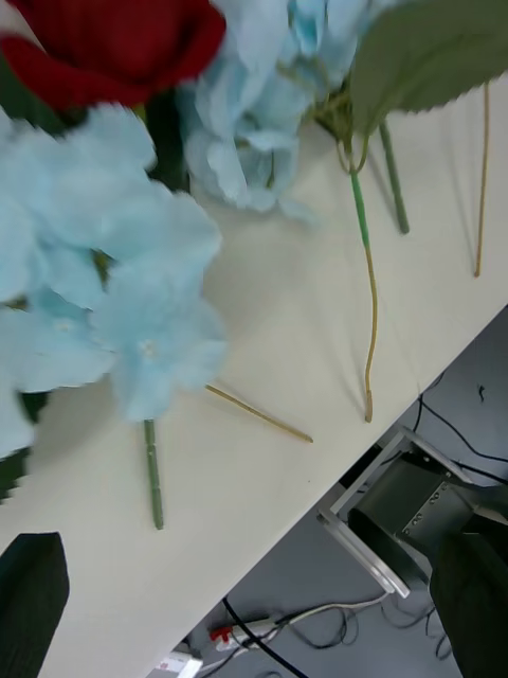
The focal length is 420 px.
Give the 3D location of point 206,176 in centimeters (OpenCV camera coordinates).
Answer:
(-2.2, -7.9, 20.0)

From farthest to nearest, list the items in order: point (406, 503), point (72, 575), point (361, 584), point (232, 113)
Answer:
point (361, 584) → point (406, 503) → point (72, 575) → point (232, 113)

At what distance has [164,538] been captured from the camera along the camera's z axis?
0.278 metres

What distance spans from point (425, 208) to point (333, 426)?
0.610 ft

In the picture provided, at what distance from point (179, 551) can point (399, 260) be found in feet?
0.881

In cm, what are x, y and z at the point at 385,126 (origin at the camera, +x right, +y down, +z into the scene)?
(9.2, -14.7, 28.3)

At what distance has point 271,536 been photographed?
324 millimetres

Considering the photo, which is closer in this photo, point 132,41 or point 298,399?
point 132,41

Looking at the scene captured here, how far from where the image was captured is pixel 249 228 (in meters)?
0.255

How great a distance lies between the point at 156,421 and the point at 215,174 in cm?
14.8

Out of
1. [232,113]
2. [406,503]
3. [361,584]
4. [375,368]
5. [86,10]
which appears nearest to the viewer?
[86,10]

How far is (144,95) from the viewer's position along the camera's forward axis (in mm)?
157

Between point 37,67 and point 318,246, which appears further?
point 318,246

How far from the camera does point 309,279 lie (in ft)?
0.936

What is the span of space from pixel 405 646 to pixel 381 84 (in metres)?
2.352

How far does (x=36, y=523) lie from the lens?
0.770ft

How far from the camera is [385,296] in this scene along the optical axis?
12.74 inches

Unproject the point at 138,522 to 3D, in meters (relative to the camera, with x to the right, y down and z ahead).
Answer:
(-0.073, 0.118, 0.266)

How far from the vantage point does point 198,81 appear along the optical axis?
0.556 feet

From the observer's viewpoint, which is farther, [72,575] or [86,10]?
[72,575]

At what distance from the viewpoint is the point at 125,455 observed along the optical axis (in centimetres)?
25.1

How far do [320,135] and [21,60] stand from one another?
0.174 metres

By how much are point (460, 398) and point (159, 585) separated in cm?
163.7
